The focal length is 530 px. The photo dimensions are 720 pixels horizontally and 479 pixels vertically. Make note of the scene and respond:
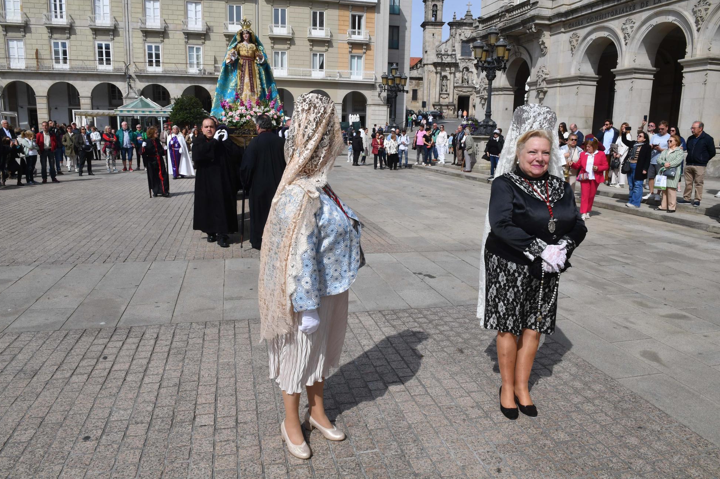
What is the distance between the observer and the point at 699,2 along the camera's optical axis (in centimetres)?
1599

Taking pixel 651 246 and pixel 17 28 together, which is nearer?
pixel 651 246

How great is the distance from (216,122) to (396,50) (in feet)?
164

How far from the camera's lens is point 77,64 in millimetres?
40460

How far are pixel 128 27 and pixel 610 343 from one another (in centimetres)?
4438

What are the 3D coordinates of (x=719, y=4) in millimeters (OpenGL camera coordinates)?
(10375, 6794, -15323)

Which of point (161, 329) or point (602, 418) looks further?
point (161, 329)

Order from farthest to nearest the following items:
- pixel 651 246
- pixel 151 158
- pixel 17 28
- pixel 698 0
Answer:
pixel 17 28
pixel 698 0
pixel 151 158
pixel 651 246

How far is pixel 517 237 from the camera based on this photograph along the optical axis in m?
3.08

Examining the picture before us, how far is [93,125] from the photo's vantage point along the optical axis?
90.9 feet

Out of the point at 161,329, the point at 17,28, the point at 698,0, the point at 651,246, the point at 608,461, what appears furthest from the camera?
the point at 17,28

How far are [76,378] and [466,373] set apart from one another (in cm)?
281

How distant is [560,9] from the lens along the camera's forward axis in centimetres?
2163

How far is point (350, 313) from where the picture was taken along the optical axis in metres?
5.19

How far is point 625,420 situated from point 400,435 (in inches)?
56.4

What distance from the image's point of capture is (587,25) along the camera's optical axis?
20569mm

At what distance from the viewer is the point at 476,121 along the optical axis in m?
28.7

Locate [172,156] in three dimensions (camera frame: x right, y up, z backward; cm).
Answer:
(-624, 279, -1789)

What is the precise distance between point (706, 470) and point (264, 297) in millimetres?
2543

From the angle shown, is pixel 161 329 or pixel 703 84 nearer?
pixel 161 329

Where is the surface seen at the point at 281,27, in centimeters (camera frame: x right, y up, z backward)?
(-630, 1704, -4285)

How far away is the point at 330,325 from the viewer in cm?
306

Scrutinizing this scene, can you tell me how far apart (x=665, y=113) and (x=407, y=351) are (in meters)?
24.5
